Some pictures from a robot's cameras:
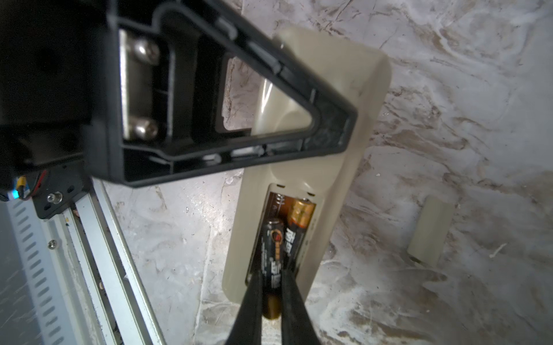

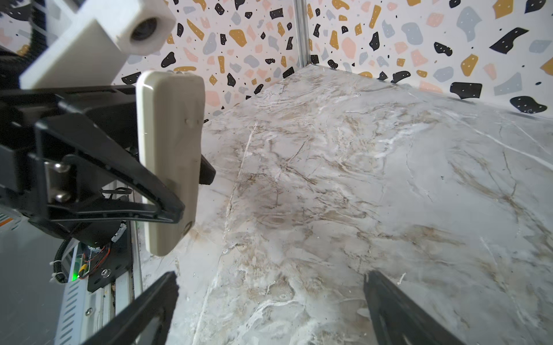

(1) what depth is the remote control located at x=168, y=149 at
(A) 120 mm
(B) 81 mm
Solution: (A) 120 mm
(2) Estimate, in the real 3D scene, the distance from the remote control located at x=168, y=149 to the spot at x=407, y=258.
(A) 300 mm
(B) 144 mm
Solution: (A) 300 mm
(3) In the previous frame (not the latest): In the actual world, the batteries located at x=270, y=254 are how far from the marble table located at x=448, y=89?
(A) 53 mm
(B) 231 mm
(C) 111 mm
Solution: (B) 231 mm
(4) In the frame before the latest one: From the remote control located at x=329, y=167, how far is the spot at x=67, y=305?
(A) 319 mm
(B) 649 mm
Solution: (A) 319 mm
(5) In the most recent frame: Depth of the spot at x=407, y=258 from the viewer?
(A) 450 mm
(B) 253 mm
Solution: (B) 253 mm
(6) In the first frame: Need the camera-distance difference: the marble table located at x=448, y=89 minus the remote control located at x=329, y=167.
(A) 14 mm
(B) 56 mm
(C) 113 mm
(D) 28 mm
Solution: (C) 113 mm
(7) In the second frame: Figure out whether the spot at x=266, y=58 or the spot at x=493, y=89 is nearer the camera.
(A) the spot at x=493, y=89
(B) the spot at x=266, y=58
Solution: (A) the spot at x=493, y=89
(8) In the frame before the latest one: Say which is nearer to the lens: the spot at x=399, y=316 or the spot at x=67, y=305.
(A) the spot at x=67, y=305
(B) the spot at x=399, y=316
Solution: (B) the spot at x=399, y=316
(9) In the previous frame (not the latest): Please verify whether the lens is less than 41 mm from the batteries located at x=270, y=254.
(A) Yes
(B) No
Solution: (B) No
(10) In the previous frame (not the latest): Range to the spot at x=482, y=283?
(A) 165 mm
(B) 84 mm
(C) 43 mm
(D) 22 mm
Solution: (A) 165 mm
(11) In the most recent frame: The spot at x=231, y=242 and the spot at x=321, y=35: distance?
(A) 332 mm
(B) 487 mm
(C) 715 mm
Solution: (C) 715 mm
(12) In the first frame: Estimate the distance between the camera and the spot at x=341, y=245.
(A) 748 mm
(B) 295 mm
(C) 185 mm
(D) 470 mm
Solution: (C) 185 mm
